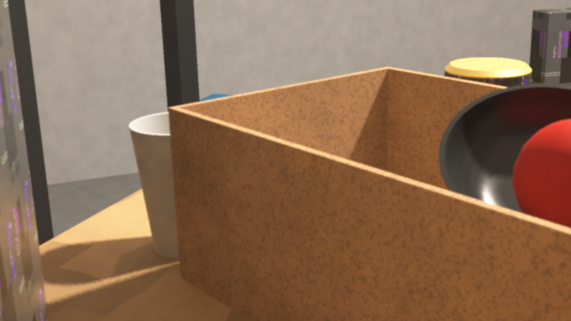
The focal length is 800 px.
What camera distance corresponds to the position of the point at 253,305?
1.587 ft

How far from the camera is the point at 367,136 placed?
63.0 centimetres

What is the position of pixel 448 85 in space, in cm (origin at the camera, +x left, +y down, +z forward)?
(-11.9, -5.4, 58.3)

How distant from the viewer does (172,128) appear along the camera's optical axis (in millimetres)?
518

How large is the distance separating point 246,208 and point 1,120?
0.14m

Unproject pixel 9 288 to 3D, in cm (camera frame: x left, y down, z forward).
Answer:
(13.2, 6.1, 38.4)

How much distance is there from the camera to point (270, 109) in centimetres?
56.3

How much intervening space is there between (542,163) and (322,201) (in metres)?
0.11

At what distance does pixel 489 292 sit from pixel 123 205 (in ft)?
1.40

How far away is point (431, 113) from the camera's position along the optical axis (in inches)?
23.69

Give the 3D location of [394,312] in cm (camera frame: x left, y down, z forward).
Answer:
(-5.2, 7.3, 38.3)

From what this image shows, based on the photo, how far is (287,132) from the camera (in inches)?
22.74

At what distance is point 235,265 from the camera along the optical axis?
49.1 centimetres

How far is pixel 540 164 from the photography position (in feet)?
1.24

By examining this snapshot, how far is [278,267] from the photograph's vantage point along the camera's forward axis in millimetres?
454

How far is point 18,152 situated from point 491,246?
26.4 cm
